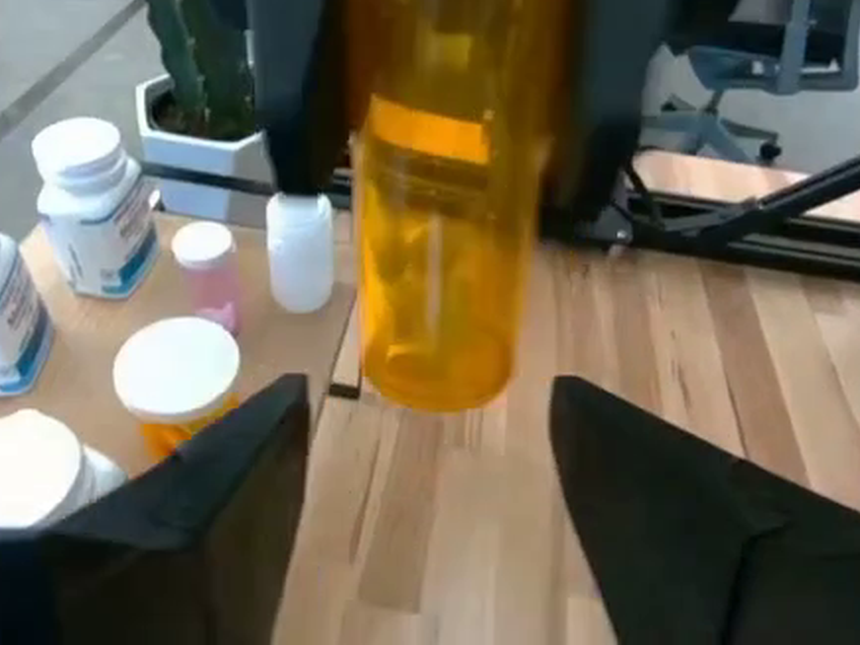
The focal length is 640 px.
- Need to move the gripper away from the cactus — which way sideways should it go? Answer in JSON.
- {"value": "right"}
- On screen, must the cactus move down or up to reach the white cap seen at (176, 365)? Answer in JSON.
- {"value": "down"}
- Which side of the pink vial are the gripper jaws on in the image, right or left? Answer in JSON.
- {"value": "right"}
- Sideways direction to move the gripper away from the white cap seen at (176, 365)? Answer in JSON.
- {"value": "right"}
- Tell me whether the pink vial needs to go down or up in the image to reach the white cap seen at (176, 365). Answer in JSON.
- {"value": "down"}
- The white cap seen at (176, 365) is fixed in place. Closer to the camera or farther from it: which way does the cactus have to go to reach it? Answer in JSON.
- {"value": "closer"}
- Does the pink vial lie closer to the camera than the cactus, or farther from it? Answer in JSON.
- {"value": "closer"}
